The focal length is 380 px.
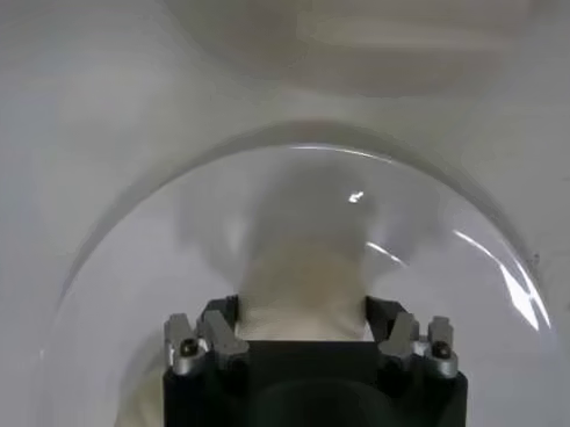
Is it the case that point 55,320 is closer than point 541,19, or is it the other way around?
point 55,320

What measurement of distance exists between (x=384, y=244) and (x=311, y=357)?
4.48 inches

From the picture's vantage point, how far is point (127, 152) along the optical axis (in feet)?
0.828

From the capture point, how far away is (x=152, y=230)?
229 millimetres

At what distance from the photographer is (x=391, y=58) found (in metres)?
0.265

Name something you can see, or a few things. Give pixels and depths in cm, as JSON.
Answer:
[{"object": "bun", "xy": [304, 284], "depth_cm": 24.3}]

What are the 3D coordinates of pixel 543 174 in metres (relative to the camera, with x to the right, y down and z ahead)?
(0.179, -0.027, 0.262)

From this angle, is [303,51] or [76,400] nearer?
[76,400]

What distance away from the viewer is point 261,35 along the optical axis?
26.3 centimetres

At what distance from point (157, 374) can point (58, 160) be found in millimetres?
153

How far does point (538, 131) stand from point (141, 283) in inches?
11.22

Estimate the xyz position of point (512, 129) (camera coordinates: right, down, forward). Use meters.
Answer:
(0.159, -0.059, 0.264)

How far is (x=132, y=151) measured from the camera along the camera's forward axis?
0.829ft

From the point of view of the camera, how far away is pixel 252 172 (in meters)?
0.233

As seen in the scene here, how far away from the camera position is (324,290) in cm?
24.5

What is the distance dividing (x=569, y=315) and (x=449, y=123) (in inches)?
6.00

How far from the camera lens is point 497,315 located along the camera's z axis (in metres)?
0.244

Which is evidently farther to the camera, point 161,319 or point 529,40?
point 529,40
